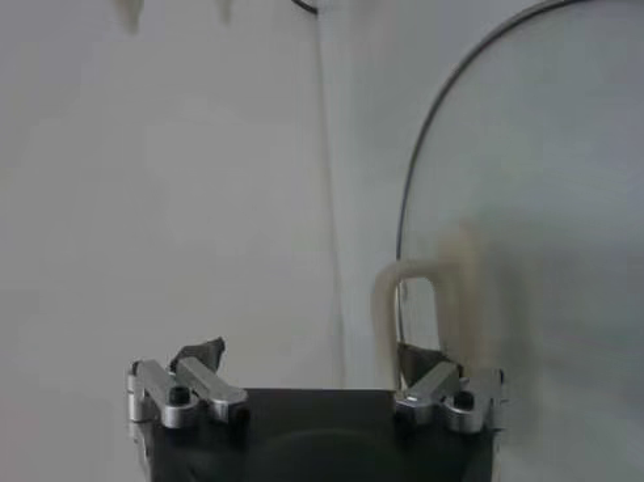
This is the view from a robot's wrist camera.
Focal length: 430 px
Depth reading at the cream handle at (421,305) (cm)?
31.1 cm
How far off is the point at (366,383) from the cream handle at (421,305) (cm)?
20.2 cm
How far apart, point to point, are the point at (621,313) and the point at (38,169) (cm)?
60.5 cm
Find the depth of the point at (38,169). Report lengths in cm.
52.4 cm
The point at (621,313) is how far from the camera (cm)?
16.0 cm
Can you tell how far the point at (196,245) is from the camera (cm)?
55.1 cm
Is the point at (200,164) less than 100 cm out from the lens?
yes
